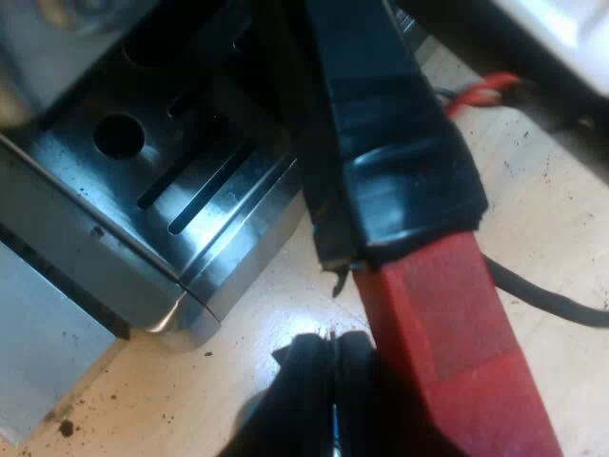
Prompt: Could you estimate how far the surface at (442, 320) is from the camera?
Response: Around 3.4 in.

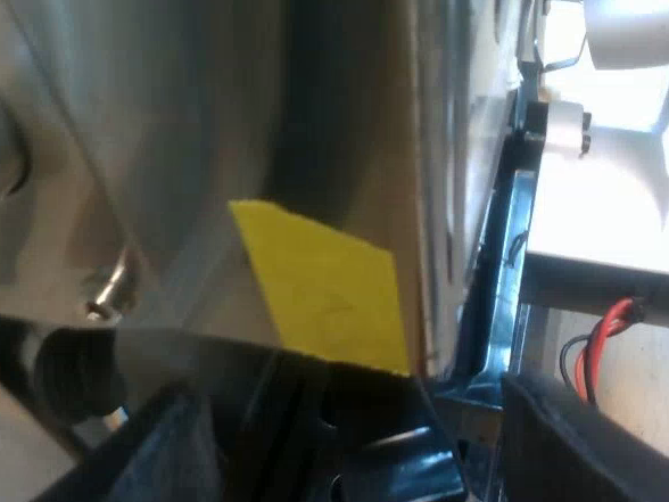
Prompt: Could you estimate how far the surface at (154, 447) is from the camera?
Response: Around 3.6 in.

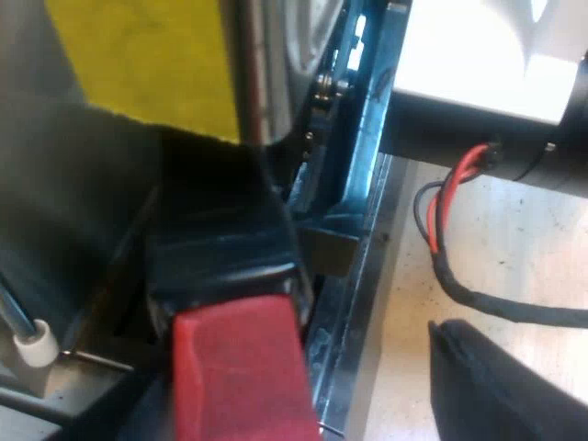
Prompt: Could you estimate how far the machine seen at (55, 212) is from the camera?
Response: Around 9.0 in.

